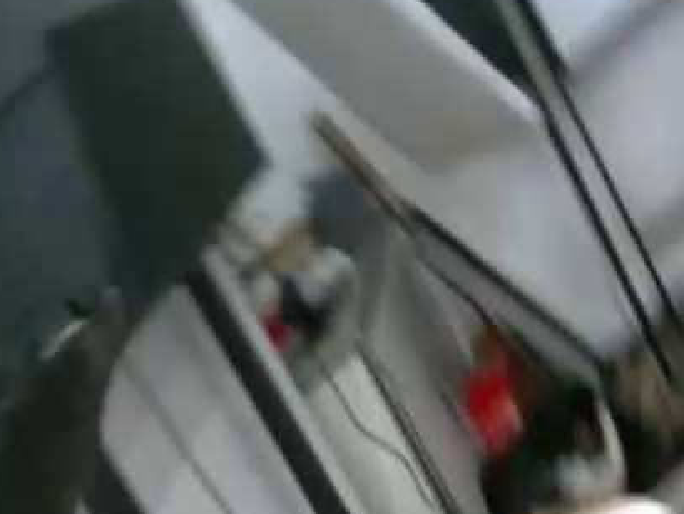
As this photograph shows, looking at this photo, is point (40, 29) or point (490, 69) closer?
point (40, 29)

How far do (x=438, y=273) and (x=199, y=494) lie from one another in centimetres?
165.1

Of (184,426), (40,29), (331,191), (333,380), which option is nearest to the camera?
(40,29)

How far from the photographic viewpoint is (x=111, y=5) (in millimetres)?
1262

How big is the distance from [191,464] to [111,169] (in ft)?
1.307

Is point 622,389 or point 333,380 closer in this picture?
point 333,380

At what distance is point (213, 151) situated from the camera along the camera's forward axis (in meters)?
1.373

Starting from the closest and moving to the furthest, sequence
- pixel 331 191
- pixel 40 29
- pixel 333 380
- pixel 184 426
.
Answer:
pixel 40 29, pixel 184 426, pixel 333 380, pixel 331 191

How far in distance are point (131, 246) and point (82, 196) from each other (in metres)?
0.083

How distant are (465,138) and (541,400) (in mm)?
1367

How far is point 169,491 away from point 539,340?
202.8 cm

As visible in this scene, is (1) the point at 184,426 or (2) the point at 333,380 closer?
(1) the point at 184,426

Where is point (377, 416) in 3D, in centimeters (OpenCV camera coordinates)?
(8.7, 29.5, 199.4)

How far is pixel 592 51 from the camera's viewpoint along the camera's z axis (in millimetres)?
2644

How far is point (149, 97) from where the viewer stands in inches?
49.27

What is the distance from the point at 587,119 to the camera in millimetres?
2882

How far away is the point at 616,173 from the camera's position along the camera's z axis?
2923 mm

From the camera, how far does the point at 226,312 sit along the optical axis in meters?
1.426

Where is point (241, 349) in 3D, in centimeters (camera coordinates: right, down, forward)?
(-17.5, 12.3, 143.2)

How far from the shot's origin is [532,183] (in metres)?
2.975

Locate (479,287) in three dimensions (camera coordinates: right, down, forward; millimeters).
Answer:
(471, 81, 2803)

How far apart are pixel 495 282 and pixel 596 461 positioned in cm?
60.6

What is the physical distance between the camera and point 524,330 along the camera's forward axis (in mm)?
2920
